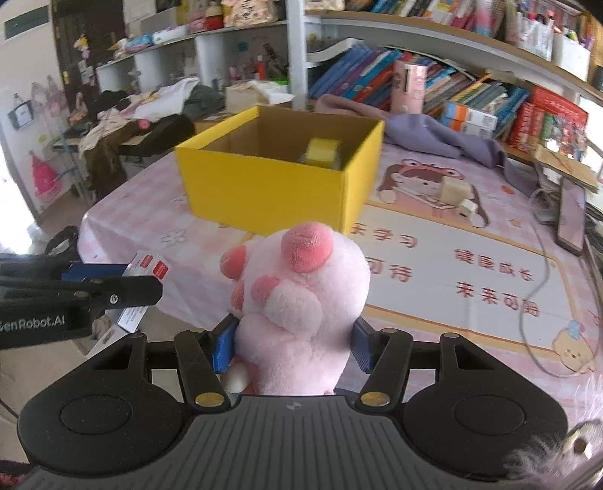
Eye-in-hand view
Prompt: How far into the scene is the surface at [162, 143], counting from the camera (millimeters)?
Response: 726 mm.

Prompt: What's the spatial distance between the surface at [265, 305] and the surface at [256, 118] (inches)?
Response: 18.1 in.

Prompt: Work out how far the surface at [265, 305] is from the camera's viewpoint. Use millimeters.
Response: 112 mm.

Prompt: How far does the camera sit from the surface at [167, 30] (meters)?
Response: 0.773 m.

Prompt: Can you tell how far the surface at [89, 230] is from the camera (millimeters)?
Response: 467 mm.

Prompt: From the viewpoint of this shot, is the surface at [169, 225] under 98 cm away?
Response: Yes.

